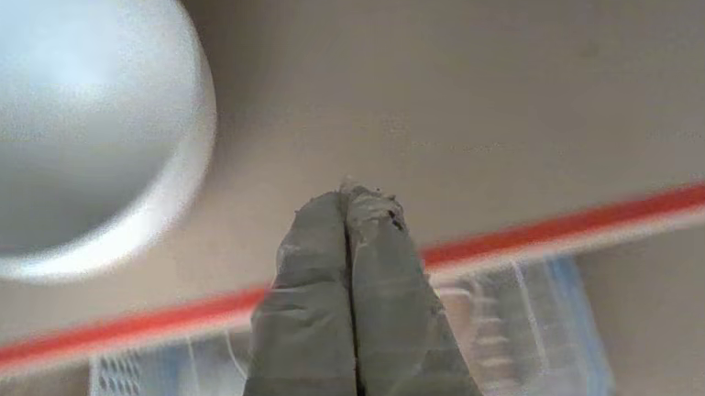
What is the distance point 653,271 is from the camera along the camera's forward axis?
0.366 metres

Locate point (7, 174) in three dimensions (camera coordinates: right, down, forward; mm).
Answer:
(-141, -10, 230)

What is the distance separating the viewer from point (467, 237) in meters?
0.239

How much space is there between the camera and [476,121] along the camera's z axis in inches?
10.09

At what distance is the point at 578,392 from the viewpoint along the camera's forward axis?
39.3 cm

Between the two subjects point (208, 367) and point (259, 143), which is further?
point (208, 367)

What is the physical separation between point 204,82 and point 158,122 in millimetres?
57

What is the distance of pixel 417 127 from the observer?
0.259m

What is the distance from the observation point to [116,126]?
0.261 m

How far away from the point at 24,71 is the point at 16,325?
11.3 cm

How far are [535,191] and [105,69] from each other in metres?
0.192

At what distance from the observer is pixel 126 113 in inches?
10.37

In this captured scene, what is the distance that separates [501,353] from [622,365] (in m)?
0.093

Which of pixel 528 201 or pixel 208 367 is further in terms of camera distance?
pixel 208 367

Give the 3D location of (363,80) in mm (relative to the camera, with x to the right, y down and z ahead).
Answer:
(4, -52, 269)

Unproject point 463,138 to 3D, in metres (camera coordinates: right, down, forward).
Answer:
(0.046, -0.024, 0.254)

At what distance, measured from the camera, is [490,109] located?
257 mm

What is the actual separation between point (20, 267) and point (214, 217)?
86 mm

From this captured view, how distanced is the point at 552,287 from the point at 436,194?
23.0 centimetres

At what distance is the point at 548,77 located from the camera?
0.849 ft

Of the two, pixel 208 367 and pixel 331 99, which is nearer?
pixel 331 99
